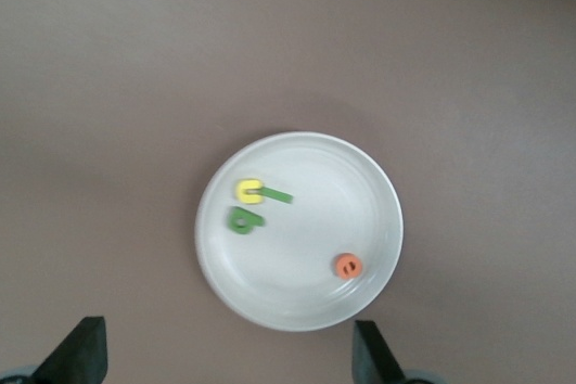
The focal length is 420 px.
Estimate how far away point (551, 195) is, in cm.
42.7
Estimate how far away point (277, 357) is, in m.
0.451
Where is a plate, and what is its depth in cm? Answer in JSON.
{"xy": [315, 201], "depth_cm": 41.9}
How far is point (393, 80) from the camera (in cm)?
40.7
